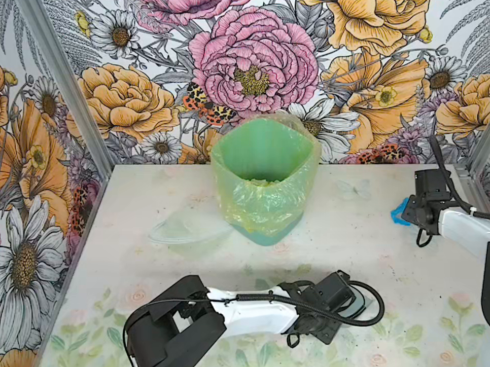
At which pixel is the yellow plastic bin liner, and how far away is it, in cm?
(265, 167), 107.3 cm
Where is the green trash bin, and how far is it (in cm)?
(266, 168), 107.2 cm
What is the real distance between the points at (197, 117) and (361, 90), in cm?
47.2
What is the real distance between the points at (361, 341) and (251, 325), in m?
0.42
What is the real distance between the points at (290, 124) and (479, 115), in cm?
59.1
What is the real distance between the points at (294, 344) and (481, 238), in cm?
38.3
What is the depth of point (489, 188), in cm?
121.6
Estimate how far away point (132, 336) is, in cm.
50.4
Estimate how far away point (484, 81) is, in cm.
105.2
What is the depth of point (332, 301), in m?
0.72
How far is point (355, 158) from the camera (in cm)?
126.3
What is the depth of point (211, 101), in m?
1.08
